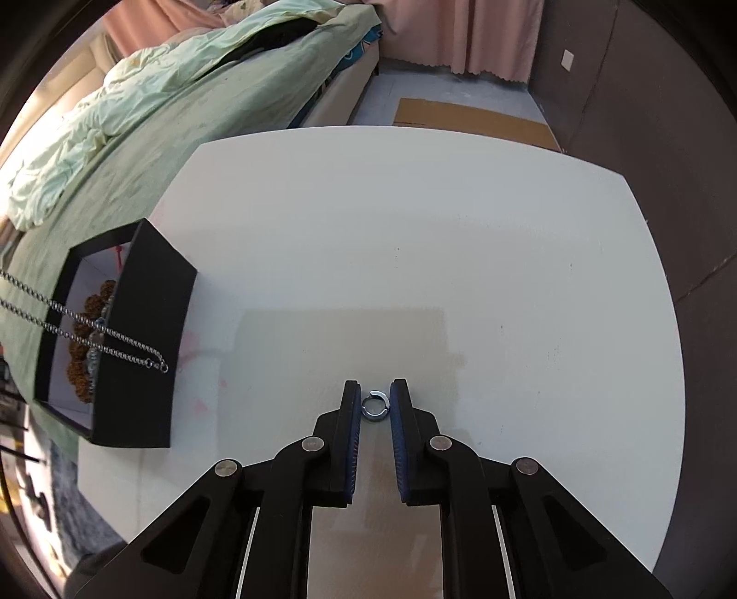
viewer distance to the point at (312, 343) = 14.1 centimeters
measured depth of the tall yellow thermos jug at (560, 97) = not visible
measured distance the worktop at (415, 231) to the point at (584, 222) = 12.8 centimeters
